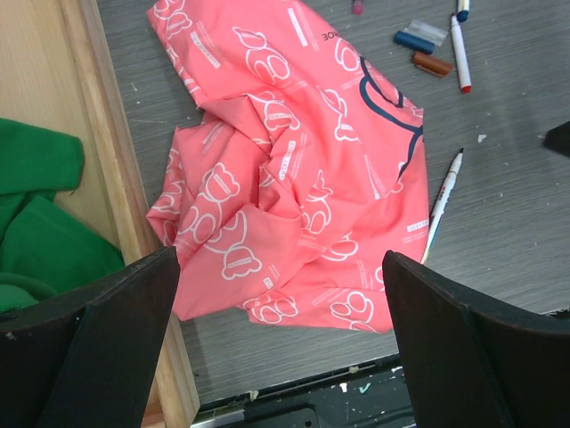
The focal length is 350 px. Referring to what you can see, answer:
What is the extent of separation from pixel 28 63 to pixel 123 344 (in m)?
0.396

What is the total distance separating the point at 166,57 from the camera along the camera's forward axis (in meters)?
0.367

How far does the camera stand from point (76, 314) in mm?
78

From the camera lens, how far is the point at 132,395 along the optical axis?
0.103 metres

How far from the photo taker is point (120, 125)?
34.3cm

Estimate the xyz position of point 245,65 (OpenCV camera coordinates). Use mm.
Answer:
(-36, -134, 312)

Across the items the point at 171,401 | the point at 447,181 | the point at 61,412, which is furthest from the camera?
the point at 447,181

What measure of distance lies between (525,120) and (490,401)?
0.386 m

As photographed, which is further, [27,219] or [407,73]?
[407,73]

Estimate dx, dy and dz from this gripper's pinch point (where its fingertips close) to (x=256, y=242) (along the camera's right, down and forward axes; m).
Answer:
(-0.021, 0.005, 0.125)

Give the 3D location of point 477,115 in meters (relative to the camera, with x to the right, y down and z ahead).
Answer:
(0.203, -0.106, 0.365)

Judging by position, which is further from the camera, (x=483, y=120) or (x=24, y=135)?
(x=483, y=120)

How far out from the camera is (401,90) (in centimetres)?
36.6

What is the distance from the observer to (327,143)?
0.311m

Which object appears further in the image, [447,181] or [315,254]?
[447,181]

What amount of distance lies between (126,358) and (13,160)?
0.291m

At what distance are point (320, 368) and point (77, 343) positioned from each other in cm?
30.9

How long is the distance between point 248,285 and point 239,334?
0.093 m

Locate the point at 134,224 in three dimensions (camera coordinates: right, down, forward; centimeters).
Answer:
(-13.3, 0.8, 30.6)

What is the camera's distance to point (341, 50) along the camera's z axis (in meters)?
0.341

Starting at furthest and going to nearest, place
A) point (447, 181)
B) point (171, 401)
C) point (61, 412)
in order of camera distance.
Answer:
point (447, 181), point (171, 401), point (61, 412)

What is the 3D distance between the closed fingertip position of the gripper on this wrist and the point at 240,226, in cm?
12.4

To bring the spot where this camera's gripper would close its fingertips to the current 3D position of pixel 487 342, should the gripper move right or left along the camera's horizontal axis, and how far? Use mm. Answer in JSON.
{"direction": "right", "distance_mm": 45}

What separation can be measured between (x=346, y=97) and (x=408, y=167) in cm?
9.2

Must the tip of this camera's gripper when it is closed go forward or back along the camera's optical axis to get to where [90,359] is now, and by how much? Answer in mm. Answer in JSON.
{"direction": "back", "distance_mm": 68}

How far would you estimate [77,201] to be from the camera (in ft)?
1.152

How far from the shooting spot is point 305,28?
1.125ft
